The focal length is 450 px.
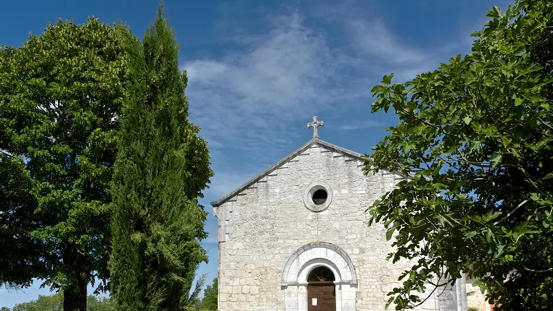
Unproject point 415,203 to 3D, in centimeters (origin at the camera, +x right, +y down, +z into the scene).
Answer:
(171, 59, 554)

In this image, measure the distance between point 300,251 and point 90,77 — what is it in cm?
868

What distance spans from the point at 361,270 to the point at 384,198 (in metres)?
6.74

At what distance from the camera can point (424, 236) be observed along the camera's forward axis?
5602 millimetres

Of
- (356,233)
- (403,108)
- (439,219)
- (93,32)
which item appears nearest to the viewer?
(439,219)

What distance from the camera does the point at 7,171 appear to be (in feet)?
42.2

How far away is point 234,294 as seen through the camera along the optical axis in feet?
43.7

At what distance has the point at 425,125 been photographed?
5668 mm

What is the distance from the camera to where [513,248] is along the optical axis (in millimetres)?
4734

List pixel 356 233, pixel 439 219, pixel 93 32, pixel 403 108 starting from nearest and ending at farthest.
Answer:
1. pixel 439 219
2. pixel 403 108
3. pixel 356 233
4. pixel 93 32

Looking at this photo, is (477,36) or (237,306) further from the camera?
(237,306)

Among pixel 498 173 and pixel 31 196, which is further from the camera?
pixel 31 196

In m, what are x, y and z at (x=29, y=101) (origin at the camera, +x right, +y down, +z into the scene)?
(-7.39, -1.62, 13.48)

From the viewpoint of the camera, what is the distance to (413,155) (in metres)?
6.15

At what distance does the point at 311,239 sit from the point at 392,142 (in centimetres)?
750

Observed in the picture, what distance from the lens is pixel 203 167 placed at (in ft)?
59.0

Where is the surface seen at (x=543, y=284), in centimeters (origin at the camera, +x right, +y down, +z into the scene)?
(307, 148, 518)

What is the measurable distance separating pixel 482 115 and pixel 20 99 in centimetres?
1310

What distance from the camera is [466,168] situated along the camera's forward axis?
20.7 feet

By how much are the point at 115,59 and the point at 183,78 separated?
705cm

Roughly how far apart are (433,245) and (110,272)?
6147 millimetres

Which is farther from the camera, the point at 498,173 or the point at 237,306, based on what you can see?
the point at 237,306

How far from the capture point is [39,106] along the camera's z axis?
46.4 feet
